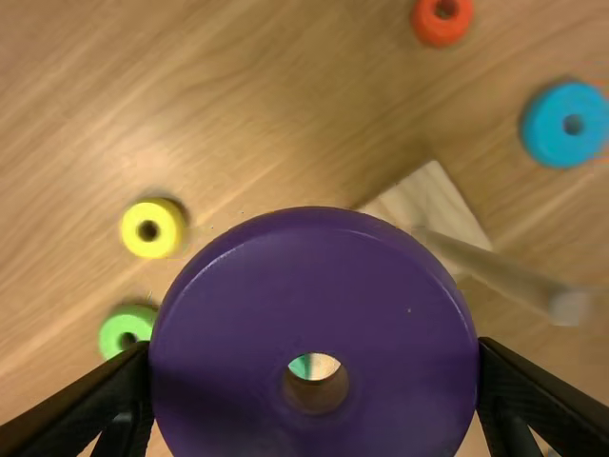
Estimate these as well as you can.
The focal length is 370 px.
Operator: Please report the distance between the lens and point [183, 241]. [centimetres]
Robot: Looking through the camera, point [183, 241] is about 29.9 cm away.
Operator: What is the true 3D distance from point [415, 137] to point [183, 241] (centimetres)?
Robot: The distance separating point [415, 137] and point [183, 241] is roughly 20.3 cm.
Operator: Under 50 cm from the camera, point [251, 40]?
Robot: yes
